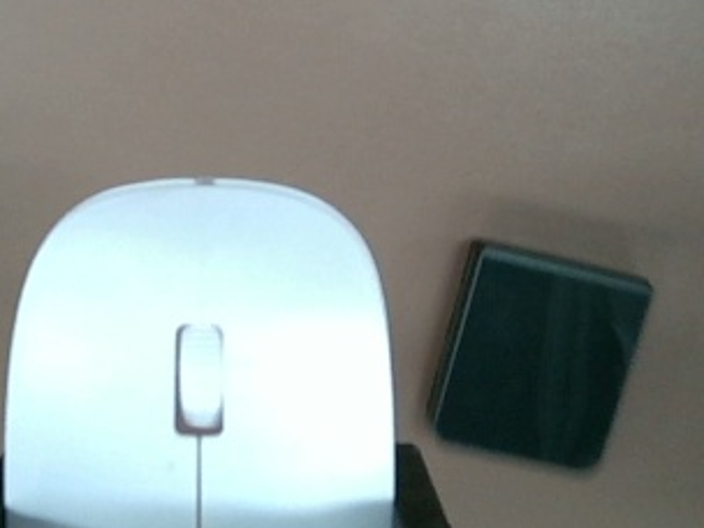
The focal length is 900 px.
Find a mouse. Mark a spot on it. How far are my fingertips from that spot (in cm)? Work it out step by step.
Where the fingertips would meet: at (210, 516), depth ≈ 16.4 cm
Mouse: at (200, 466), depth ≈ 12.6 cm
Ahead = object depth - fingertip depth = 12.6 - 16.4 = -3.8 cm
Right of the fingertips ≈ 0.1 cm
Down from the fingertips ≈ -2.2 cm
Total distance = √(ahead² + right² + down²) = √((-3.8)² + 0.1² + (-2.2)²) = 4.4 cm
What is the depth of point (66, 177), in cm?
35.3
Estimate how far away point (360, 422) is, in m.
0.129
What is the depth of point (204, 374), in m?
0.127
